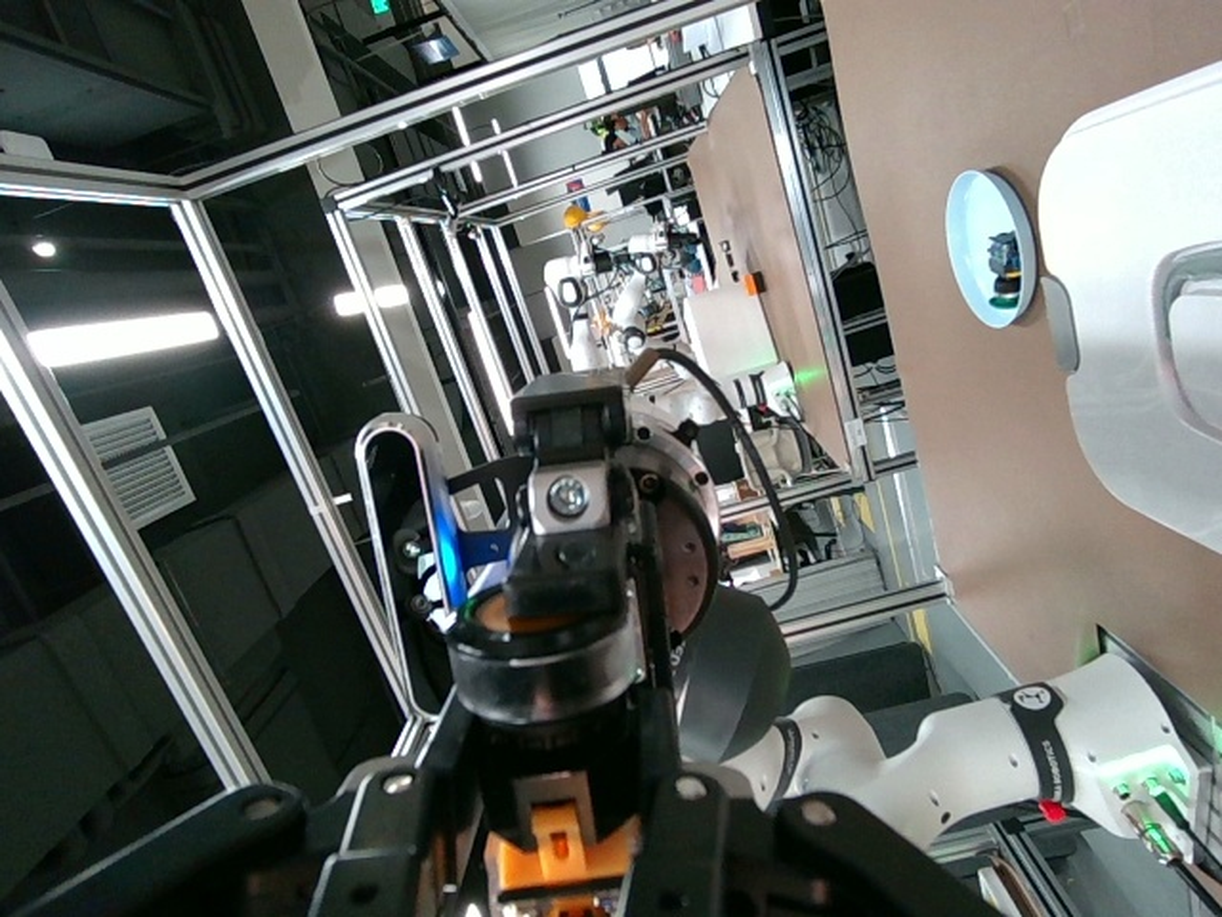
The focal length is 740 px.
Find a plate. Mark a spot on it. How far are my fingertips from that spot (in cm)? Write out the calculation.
Where the fingertips would meet: at (567, 730), depth ≈ 16.4 cm
Plate: at (990, 239), depth ≈ 83.6 cm
Forward = object depth - fingertip depth = 83.6 - 16.4 = 67.2 cm
Right of the fingertips ≈ 43.7 cm
Down from the fingertips ≈ -31.2 cm
Straight-line distance = √(forward² + right² + down²) = √(67.2² + 43.7² + (-31.2)²) = 86.0 cm
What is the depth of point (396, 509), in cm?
26.9
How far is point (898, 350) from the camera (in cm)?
136.2
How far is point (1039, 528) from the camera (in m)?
0.97
